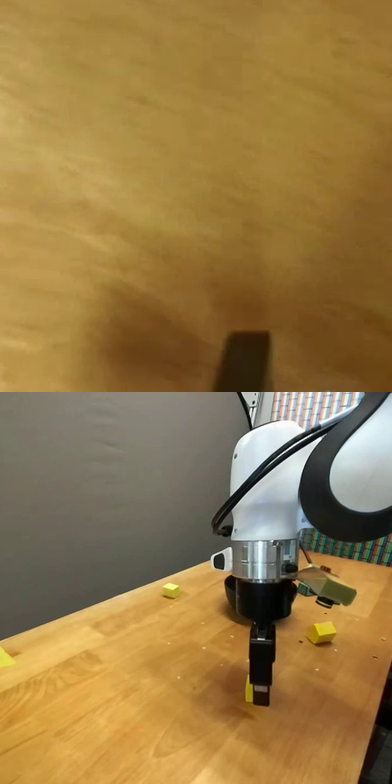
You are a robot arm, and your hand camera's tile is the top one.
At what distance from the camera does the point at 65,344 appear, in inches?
Approximately 6.5 inches.
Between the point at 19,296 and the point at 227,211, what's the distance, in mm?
38 millimeters
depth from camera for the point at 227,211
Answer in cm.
I'd estimate 16.4 centimeters.
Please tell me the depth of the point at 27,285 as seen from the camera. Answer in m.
The depth is 0.165 meters.
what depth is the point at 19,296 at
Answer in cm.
Depth: 16.5 centimeters.
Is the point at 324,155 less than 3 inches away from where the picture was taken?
No.
